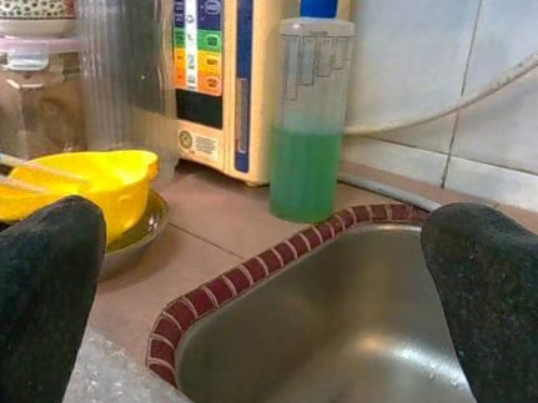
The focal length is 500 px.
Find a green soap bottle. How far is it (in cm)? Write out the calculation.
Position in the image: (306, 105)
Endpoints: (278, 95), (346, 100)
Size in pixels = sqrt((346 - 278)^2 + (100 - 95)^2) = 68 px
Physical size ≈ 5.6 cm
Distance from the camera = focal length * physical size / size in pixels = 500 * 5.6 / 68 = 41.2 cm
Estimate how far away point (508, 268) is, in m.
0.073
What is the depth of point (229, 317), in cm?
34.9
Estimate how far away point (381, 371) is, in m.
0.477
